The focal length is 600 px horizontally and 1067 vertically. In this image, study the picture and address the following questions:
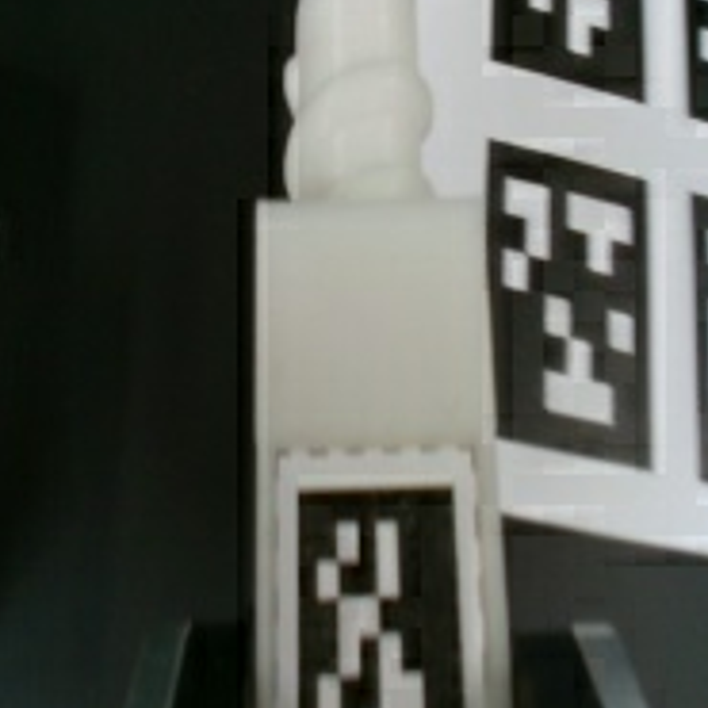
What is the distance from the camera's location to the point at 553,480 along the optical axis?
16.0 cm

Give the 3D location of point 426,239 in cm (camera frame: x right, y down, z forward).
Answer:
(0.9, -0.8, 7.7)

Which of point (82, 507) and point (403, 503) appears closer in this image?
point (403, 503)

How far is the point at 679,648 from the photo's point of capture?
159 mm

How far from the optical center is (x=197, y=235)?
0.504 feet

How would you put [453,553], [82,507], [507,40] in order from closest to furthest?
[453,553]
[82,507]
[507,40]

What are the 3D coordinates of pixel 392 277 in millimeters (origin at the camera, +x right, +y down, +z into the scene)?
(5, -5, 76)

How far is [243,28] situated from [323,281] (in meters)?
0.103

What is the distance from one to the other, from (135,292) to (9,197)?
0.034 m

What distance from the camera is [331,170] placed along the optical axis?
0.268ft

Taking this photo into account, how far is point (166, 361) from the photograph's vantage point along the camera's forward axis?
0.148m

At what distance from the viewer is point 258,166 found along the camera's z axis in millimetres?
159

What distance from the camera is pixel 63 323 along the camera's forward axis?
0.476 feet

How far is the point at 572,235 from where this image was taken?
0.563ft

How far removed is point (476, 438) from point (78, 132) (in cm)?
12.1

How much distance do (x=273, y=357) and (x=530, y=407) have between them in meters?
0.104

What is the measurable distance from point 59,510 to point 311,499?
0.092 metres

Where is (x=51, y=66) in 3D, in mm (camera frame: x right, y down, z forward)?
(-78, -42, 154)

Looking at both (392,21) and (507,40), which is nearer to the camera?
(392,21)

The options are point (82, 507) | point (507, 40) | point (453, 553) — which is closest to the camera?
point (453, 553)

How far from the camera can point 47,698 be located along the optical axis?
5.24 inches

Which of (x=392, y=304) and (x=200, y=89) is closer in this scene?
(x=392, y=304)

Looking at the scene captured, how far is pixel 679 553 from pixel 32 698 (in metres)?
0.160
